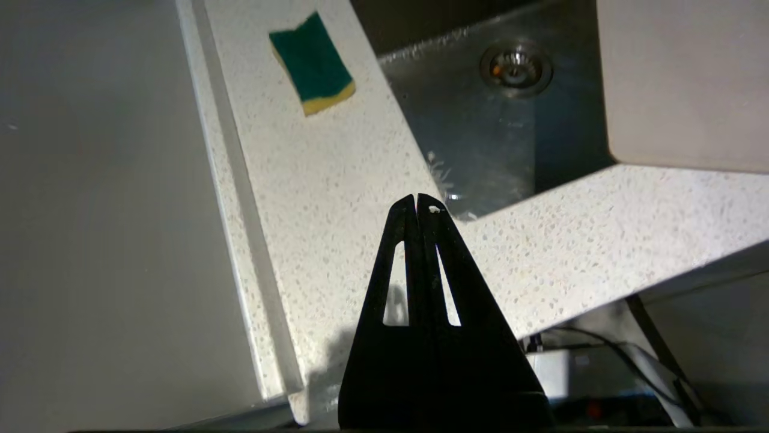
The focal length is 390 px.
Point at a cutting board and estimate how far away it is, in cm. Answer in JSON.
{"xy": [685, 47], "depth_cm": 37.0}
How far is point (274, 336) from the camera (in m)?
0.28
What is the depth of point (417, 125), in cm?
60.4
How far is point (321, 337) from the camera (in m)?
0.31
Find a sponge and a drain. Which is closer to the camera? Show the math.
Sponge: at (303, 46), depth ≈ 37.3 cm
Drain: at (516, 67), depth ≈ 63.7 cm
Depths: 37.3 < 63.7
Closer: sponge
